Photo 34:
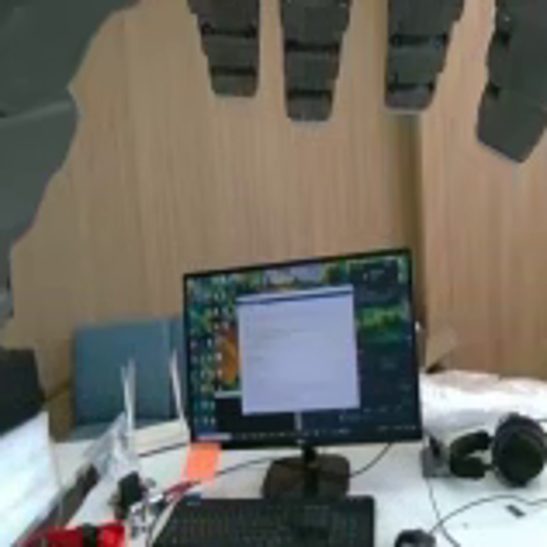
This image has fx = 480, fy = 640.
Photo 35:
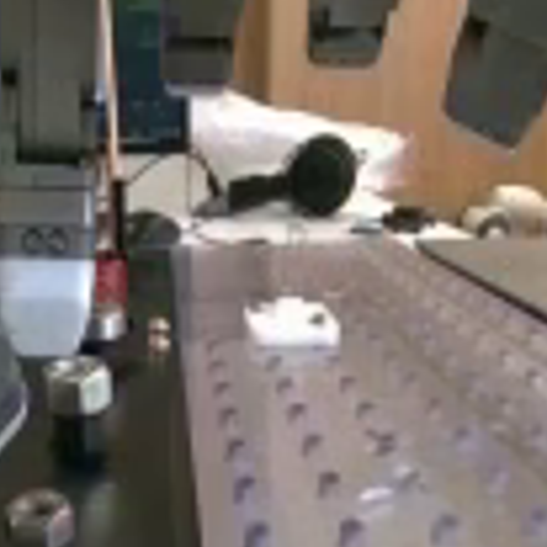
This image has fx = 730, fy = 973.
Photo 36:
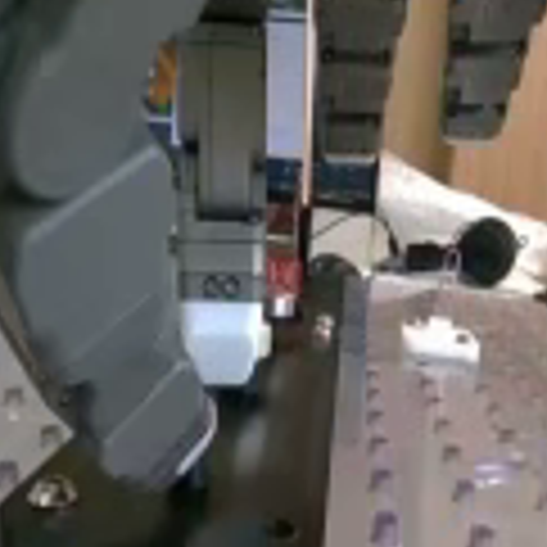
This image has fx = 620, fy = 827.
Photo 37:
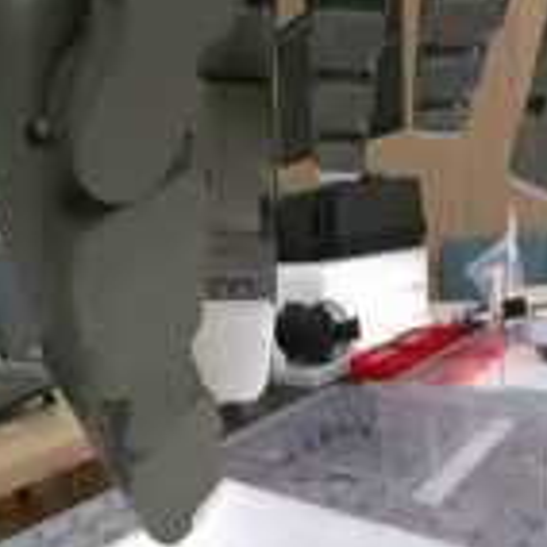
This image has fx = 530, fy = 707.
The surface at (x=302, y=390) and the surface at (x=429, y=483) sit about 0.73 meters from each other.
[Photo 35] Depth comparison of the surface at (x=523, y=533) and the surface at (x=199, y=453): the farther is the surface at (x=199, y=453).
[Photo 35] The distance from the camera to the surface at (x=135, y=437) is 0.22 meters.
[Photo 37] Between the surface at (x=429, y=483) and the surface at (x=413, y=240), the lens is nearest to the surface at (x=429, y=483).
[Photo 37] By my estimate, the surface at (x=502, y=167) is 2.85 meters from the camera.
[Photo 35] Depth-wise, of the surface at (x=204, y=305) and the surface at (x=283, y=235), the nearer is the surface at (x=204, y=305).
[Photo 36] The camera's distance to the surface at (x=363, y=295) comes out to 0.46 meters.
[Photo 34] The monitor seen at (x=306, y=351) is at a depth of 1.10 meters.
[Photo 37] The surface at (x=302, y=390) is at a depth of 1.00 meters.
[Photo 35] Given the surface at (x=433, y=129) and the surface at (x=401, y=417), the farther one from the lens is the surface at (x=433, y=129).
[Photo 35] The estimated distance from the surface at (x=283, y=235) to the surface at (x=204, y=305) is 0.65 meters.
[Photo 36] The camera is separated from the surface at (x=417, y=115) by 2.95 meters.
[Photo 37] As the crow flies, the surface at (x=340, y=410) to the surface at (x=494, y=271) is 0.81 meters.
